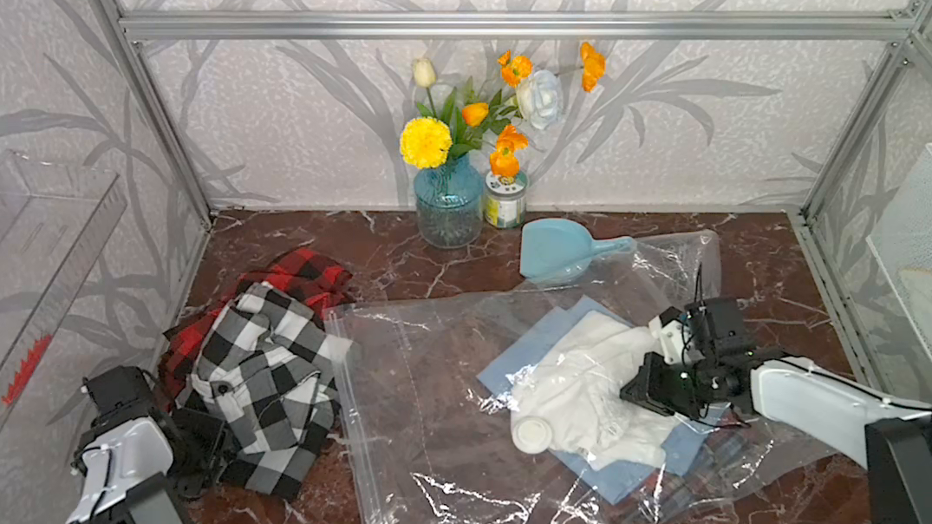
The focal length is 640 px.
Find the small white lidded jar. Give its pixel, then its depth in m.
(505, 208), 1.175 m
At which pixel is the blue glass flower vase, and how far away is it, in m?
(448, 218), 1.109 m
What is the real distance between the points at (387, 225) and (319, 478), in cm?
49.6
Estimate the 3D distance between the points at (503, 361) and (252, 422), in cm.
38.0
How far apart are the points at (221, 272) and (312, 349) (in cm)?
30.5
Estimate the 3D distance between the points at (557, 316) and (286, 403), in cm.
44.0
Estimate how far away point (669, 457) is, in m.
0.882
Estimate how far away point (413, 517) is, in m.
0.863
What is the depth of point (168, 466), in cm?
61.0
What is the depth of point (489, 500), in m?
0.810
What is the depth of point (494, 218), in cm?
119.2
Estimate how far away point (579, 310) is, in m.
1.051
